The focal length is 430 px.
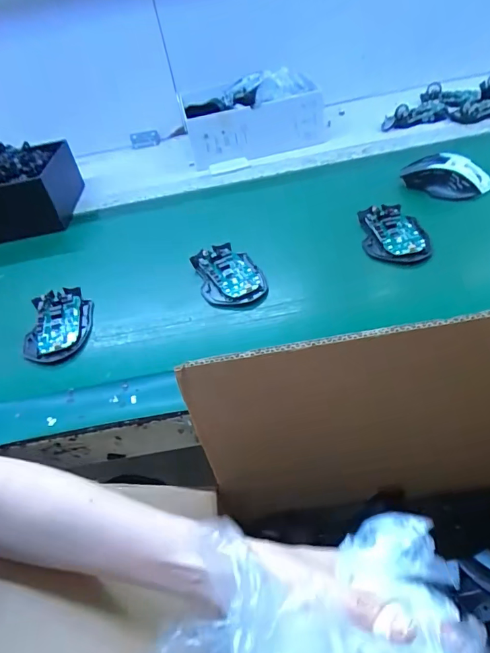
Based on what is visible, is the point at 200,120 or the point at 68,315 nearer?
the point at 68,315

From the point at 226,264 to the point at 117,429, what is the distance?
0.774 feet

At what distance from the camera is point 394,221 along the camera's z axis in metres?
0.522

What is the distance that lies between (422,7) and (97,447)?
1.022m

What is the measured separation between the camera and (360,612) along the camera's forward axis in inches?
8.91

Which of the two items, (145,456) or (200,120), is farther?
(200,120)

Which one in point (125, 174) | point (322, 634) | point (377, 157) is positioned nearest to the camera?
point (322, 634)

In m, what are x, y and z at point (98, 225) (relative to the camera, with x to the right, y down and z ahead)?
(-0.244, -0.169, 0.710)

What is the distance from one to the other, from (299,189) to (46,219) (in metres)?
0.416

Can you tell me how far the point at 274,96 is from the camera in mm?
771

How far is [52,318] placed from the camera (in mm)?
503

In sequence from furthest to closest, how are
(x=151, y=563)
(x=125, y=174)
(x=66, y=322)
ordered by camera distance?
1. (x=125, y=174)
2. (x=66, y=322)
3. (x=151, y=563)

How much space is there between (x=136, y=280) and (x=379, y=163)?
17.04 inches

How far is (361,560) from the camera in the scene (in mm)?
255

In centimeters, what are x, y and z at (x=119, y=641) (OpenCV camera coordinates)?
(-9.2, 23.0, 31.1)

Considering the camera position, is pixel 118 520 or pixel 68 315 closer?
pixel 118 520

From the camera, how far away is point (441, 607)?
22.8 cm

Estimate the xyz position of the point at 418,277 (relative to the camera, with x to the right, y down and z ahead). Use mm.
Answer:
(270, -76, 661)

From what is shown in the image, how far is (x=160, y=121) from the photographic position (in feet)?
3.163

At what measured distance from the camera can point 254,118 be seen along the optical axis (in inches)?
30.04

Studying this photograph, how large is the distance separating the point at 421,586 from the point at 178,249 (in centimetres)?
53.5

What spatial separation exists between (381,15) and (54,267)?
2.592ft

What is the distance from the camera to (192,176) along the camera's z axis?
0.806 metres
